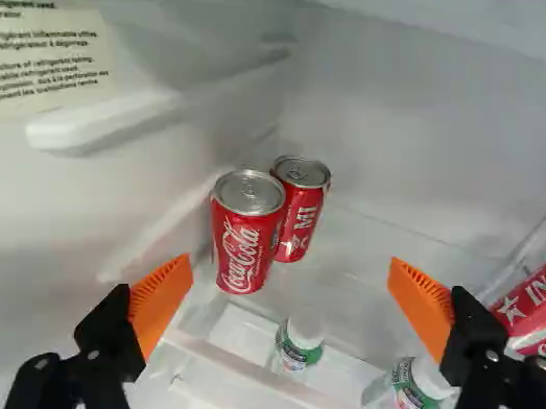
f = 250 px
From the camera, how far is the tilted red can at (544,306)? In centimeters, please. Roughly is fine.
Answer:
The tilted red can at (544,306) sits about 19 centimeters away.
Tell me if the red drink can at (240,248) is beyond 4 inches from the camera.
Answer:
yep
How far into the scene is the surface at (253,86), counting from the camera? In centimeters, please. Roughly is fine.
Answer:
The surface at (253,86) sits about 24 centimeters away.
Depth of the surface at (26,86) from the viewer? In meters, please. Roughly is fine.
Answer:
About 0.09 meters.
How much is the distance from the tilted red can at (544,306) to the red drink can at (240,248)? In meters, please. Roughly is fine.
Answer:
Straight line: 0.26 meters.
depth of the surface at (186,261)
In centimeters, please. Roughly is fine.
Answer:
It's 18 centimeters away.
